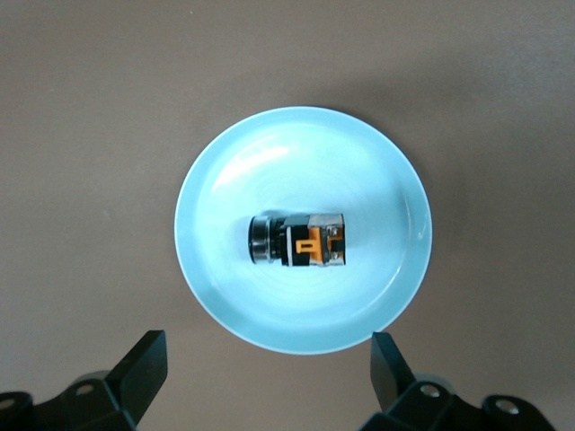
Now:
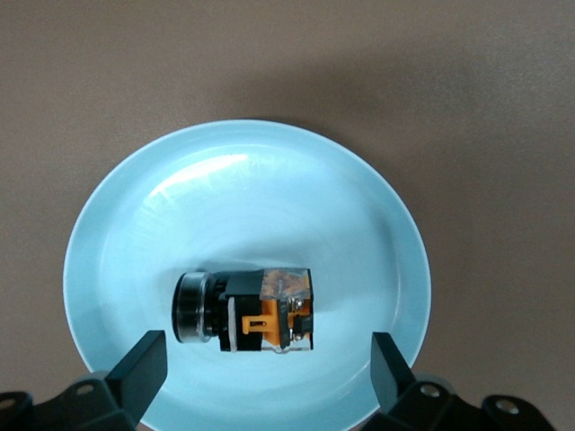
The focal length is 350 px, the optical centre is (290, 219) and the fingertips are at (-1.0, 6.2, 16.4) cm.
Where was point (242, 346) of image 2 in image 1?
[296, 262]
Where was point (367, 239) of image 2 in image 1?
[388, 197]
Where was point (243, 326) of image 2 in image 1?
[296, 247]
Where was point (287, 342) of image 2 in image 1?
[327, 259]
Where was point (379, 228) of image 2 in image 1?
[396, 189]
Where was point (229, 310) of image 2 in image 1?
[287, 235]
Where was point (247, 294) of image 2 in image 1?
[299, 225]
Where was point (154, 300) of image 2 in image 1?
[232, 240]
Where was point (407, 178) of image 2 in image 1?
[425, 155]
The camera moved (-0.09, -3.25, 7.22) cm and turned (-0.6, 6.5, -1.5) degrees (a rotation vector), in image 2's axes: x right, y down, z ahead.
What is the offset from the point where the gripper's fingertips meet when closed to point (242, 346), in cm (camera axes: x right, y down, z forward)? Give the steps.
In image 1: (296, 262)
Lens distortion: small
Without the rotation = (296, 262) rotated by (0.6, -6.5, 1.5) degrees = (255, 258)
Disparity in y = 258 - 346 = -88 px
Pixels from centre = 258 - 219 = 39 px
Depth = (focal length × move down - pixels from centre × move ahead) / disparity = (350 × (-3.25) - 39 × 7.22) / (-88) = (-1137.5 - 281.58) / (-88) = -1419.08 / (-88) = 16.1 cm
Right of the camera = (x - centre x) × depth / focal length = (242 - 290) × 16.1 / 350 = -2.2 cm
Down from the camera = (y - centre y) × depth / focal length = (346 - 219) × 16.1 / 350 = 5.8 cm
From the fingertips = (right, down, depth) - fingertips = (-2.2, 5.8, 16.1) - (-1.0, 6.2, 16.4) = (-1.2, -0.4, -0.3) cm
Between the fingers? yes
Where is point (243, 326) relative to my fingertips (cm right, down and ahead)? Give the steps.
In image 1: (296, 247)
Lens distortion: small
Without the rotation = (296, 247) rotated by (0.6, -6.5, 1.5) degrees = (256, 243)
Disparity in y = 243 - 326 = -83 px
Pixels from centre = 243 - 219 = 24 px
Depth = (focal length × move down - pixels from centre × move ahead) / disparity = (350 × (-3.25) - 24 × 7.22) / (-83) = (-1137.5 - 173.28) / (-83) = -1310.78 / (-83) = 15.8 cm
Right of the camera = (x - centre x) × depth / focal length = (243 - 290) × 15.8 / 350 = -2.1 cm
Down from the camera = (y - centre y) × depth / focal length = (326 - 219) × 15.8 / 350 = 4.8 cm
From the fingertips = (right, down, depth) - fingertips = (-2.1, 4.8, 15.8) - (-1.0, 6.2, 16.4) = (-1.1, -1.4, -0.6) cm
Between the fingers? maybe
